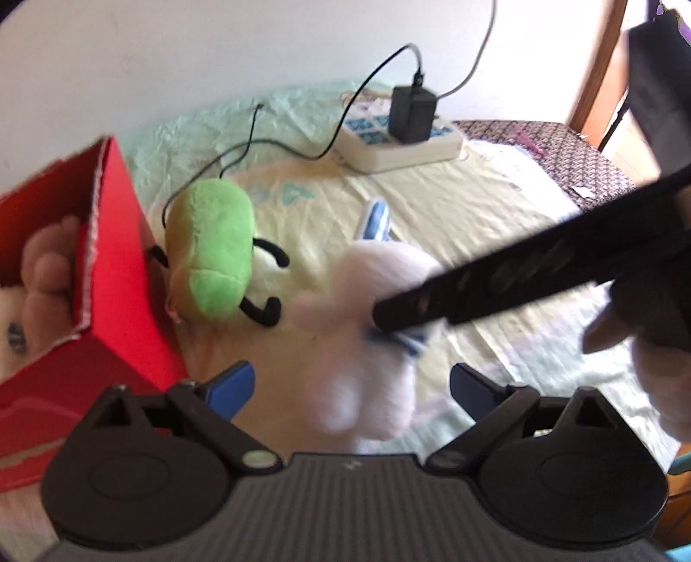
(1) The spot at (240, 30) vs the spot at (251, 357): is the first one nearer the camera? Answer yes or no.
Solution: No
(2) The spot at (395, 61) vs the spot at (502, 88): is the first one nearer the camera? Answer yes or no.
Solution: Yes
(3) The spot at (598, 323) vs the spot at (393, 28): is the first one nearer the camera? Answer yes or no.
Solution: Yes
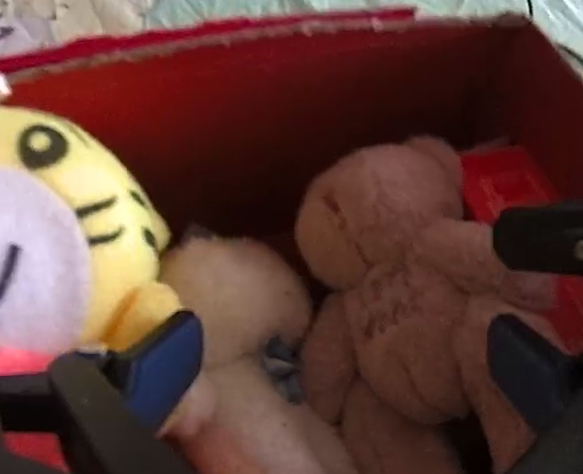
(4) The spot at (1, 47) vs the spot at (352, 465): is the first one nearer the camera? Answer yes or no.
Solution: No
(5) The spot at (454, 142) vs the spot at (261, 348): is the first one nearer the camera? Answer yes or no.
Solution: No
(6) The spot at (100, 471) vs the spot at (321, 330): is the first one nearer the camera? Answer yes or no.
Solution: Yes
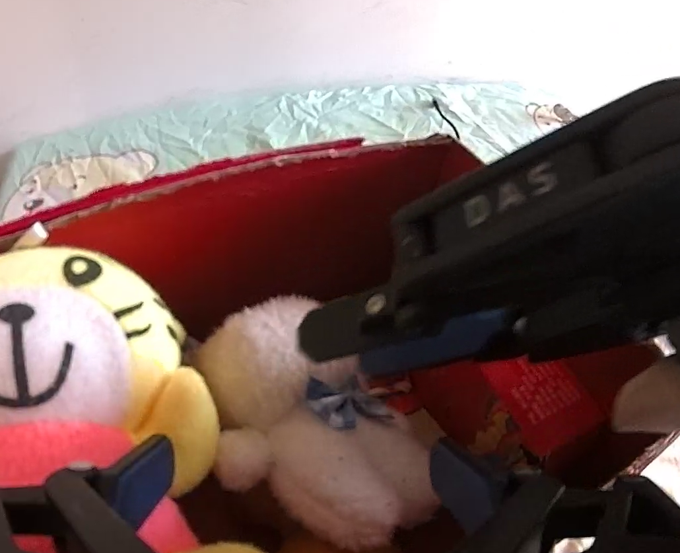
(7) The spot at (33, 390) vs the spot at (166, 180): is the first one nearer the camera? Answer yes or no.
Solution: Yes
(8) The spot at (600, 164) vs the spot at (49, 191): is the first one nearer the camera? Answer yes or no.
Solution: Yes
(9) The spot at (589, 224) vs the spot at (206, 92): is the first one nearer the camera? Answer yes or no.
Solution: Yes
